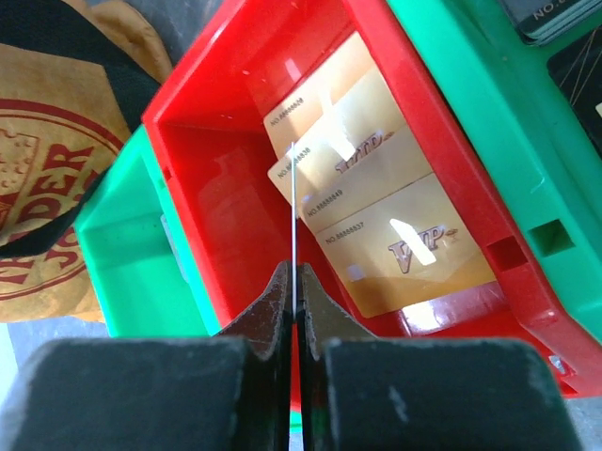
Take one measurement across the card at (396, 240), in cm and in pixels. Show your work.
Actual span: about 5.2 cm
Edges: (376, 203), (428, 300)
Span in the image = sqrt((428 - 376)^2 + (300 - 203)^2) = 110 px
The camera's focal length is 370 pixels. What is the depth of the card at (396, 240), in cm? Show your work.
Depth = focal length * actual span / span in the image = 370 * 5.2 / 110 = 17.5 cm
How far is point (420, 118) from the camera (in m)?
0.095
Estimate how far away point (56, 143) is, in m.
0.200
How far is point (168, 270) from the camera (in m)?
0.273
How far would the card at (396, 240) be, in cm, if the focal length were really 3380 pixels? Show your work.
Depth = focal length * actual span / span in the image = 3380 * 5.2 / 110 = 159.8 cm
